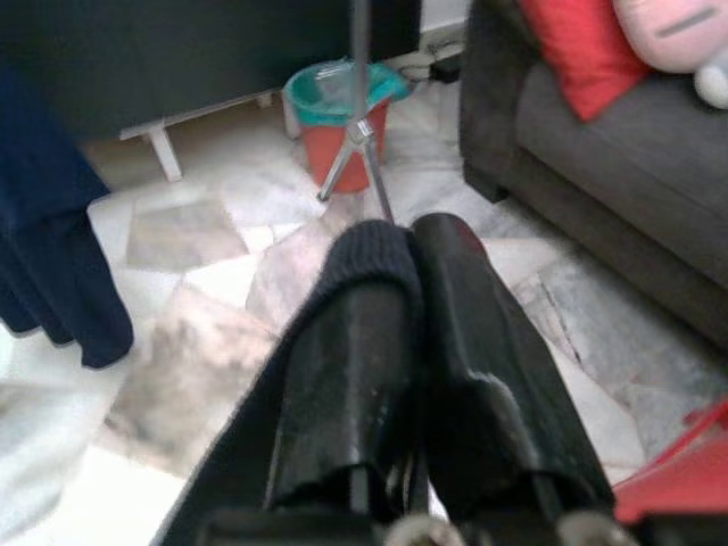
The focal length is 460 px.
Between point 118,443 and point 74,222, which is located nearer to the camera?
point 74,222

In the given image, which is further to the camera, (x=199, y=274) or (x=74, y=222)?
(x=199, y=274)

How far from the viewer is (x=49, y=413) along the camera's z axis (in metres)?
0.830

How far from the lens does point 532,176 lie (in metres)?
1.004

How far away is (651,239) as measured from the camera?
821 mm

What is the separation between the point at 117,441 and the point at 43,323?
0.782 feet

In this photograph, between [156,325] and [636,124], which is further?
[156,325]

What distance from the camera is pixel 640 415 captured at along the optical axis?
0.824 m

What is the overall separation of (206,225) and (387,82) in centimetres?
57.0

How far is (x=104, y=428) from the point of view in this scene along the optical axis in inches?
31.87

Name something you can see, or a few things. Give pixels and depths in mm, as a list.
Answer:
- bucket [338,108]: 1029 mm

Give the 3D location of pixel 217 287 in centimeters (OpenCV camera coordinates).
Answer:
(-32.7, 4.4, 102.0)

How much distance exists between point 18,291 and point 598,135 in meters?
0.965

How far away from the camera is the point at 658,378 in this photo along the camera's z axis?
34.28 inches

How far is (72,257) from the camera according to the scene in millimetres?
642

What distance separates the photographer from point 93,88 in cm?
96.8

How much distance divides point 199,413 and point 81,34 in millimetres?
768

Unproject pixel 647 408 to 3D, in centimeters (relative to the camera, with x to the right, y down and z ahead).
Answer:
(51.4, 25.7, 83.2)
